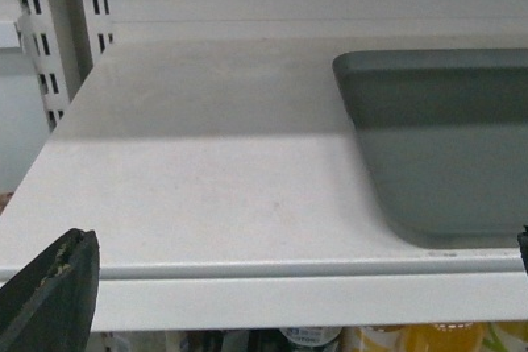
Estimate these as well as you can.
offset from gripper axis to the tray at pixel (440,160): Right: 12.1cm, then down: 14.3cm.
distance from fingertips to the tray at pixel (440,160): 29.6cm.
